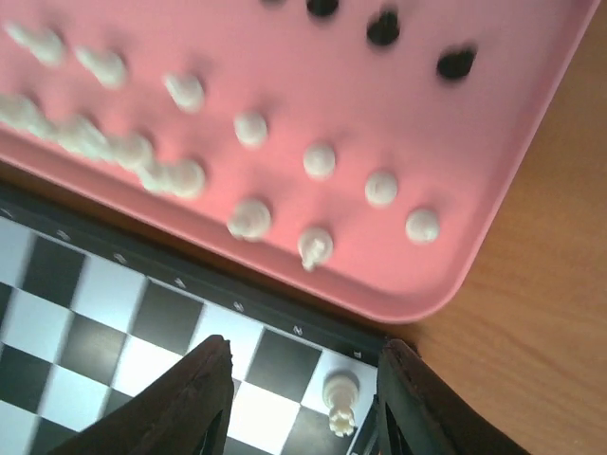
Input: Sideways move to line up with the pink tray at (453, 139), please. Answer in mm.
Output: Estimate: 71 mm right.
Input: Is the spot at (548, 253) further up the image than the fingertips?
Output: Yes.
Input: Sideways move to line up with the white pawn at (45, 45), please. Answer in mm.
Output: Estimate: 132 mm left.
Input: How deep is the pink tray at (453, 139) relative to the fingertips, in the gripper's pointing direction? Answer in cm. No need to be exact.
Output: 11 cm from the fingertips.
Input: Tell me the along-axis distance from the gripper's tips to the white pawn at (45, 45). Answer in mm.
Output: 130 mm.
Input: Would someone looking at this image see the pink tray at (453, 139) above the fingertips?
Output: Yes.
